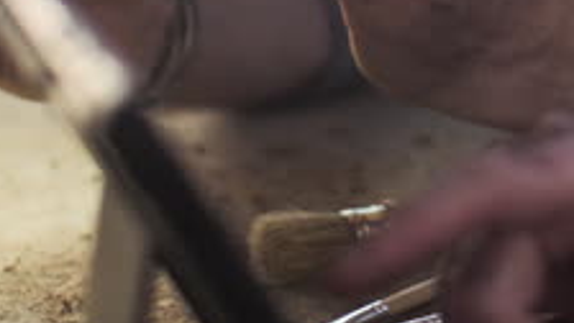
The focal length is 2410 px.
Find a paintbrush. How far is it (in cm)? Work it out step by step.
Location: (308, 239)
Edges: (252, 260), (393, 206)
Size in pixels = √((393 - 252)² + (260 - 206)²) = 151 px
True size ≈ 4.7 cm
Depth = focal length × true size / size in pixels = 2410 × 4.7 / 151 = 75.0 cm
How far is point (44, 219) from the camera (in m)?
0.837
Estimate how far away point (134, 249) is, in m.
0.511
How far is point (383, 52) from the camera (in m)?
0.741
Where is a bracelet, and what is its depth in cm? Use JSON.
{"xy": [178, 21], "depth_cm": 92.9}
